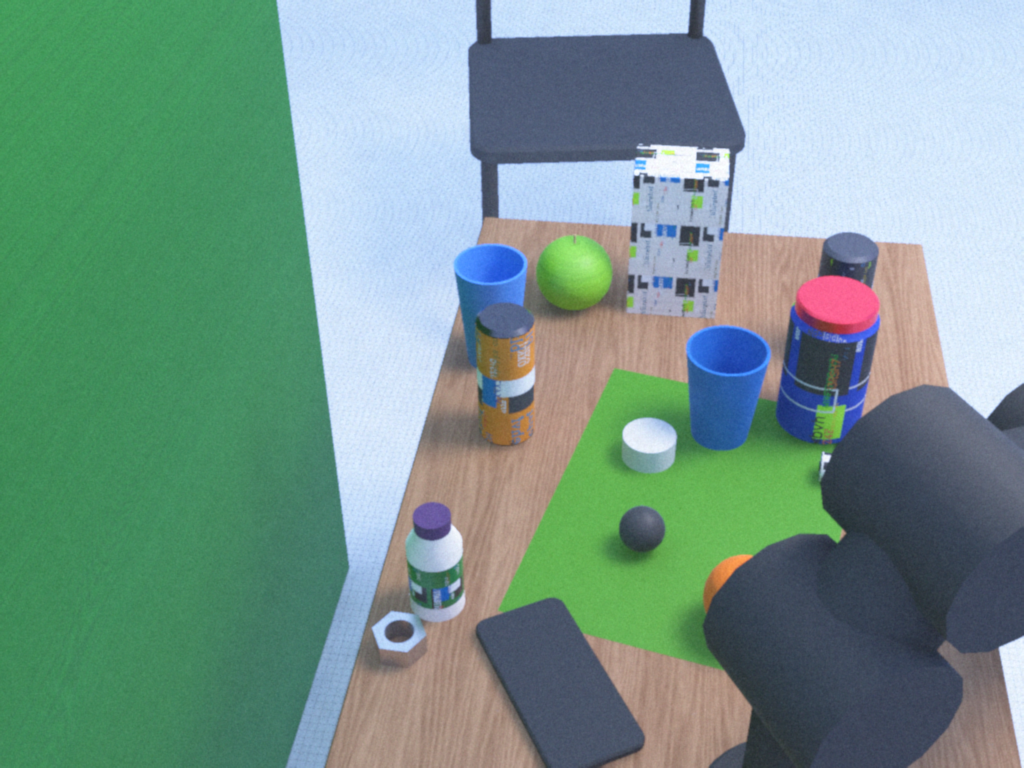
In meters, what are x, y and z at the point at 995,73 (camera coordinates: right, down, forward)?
(1.198, -0.770, 3.284)

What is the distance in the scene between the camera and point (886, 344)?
1.366m

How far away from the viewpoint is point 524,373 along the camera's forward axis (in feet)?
3.930

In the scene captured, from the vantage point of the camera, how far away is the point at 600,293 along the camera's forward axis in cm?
139.0

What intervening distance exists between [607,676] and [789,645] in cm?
29.2

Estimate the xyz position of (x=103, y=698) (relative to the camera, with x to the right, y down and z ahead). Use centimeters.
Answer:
(-34.6, 26.7, 112.4)

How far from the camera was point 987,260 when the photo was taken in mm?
2634

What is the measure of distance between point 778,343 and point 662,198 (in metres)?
0.196

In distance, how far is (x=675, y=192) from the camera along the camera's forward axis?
131.6cm

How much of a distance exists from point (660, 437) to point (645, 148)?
1.046 feet

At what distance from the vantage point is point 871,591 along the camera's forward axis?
0.744 meters

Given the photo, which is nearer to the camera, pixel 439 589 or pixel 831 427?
pixel 439 589

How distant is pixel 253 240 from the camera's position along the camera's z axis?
143.0 centimetres

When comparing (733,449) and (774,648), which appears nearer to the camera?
(774,648)

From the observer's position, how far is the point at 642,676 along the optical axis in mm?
1035

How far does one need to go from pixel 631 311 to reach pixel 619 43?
3.585 ft

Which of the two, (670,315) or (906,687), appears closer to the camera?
(906,687)
